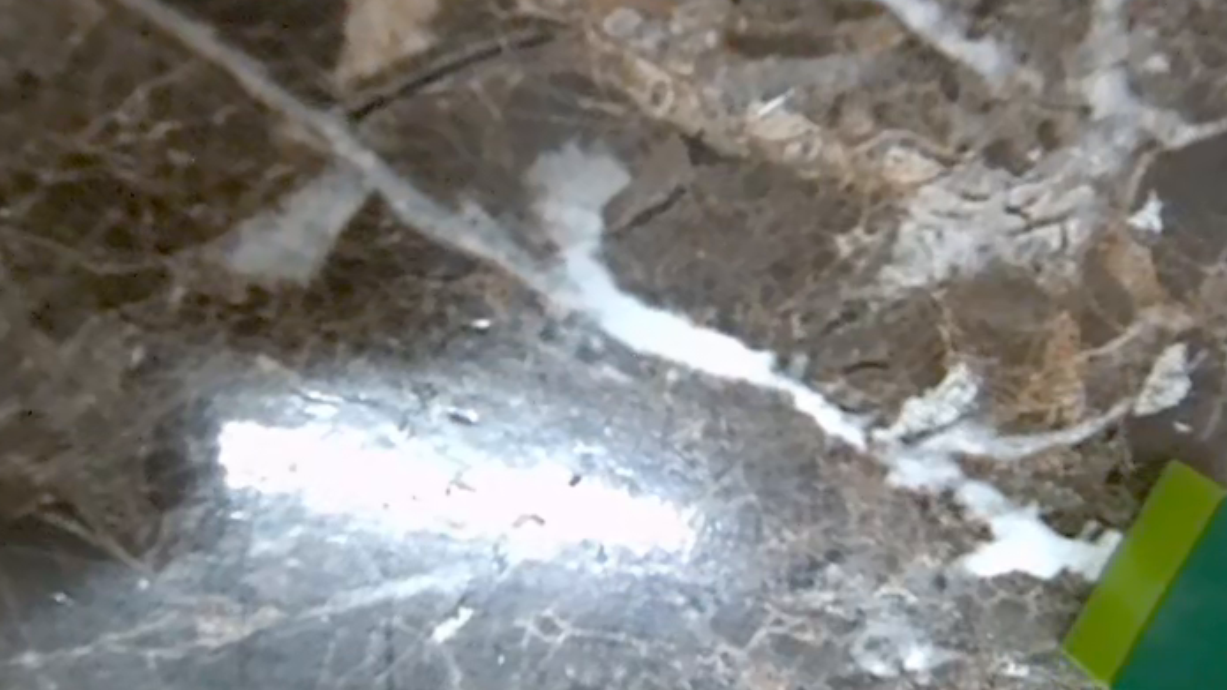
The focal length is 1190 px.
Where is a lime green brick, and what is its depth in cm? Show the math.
Position in the image: (1183, 495)
Endpoints: (1083, 667), (1200, 473)
Size in the image = sqrt((1200 - 1083)^2 + (667 - 473)^2) = 227 px
True size: about 3.1 cm
Depth = focal length * true size / size in the image = 1190 * 3.1 / 227 = 16.3 cm
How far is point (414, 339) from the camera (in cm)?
12.2
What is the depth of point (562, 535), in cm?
13.7
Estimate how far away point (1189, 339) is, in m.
0.166
